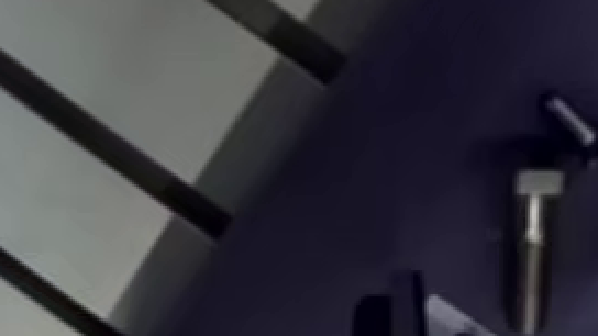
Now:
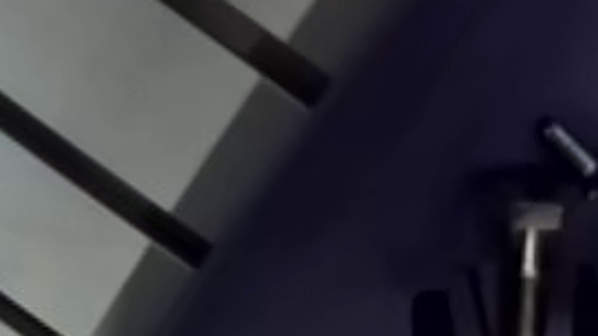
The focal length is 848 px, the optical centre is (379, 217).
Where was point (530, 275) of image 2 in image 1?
[534, 240]
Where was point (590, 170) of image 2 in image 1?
[589, 140]
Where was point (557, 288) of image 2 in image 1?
[560, 252]
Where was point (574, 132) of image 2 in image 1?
[574, 105]
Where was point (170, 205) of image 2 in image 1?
[191, 178]
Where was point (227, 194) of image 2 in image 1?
[246, 166]
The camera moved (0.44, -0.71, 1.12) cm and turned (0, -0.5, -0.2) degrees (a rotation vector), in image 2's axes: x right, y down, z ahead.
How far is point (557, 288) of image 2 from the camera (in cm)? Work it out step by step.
Match in image 1: (560, 252)
Lens distortion: small
With the camera's turn undone = (560, 252) rotated by (0, 0.5, 0.2) degrees = (568, 253)
Disparity in y = 253 − 288 = -35 px
Pixels from centre = 253 − 217 = 36 px
Depth = (focal length × move down − pixels from centre × move ahead) / disparity = (848 × (-0.71) − 36 × 1.12) / (-35) = (-602.08 − 40.32) / (-35) = -642.4 / (-35) = 18.4 cm
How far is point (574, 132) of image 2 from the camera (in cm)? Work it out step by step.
Match in image 1: (574, 105)
Lens distortion: small
With the camera's turn undone = (574, 105) rotated by (0, 0.5, 0.2) degrees = (582, 105)
Disparity in y = 105 − 132 = -27 px
Pixels from centre = 105 − 217 = -112 px
Depth = (focal length × move down − pixels from centre × move ahead) / disparity = (848 × (-0.71) − (-112) × 1.12) / (-27) = (-602.08 − (-125.44)) / (-27) = -476.64 / (-27) = 17.7 cm
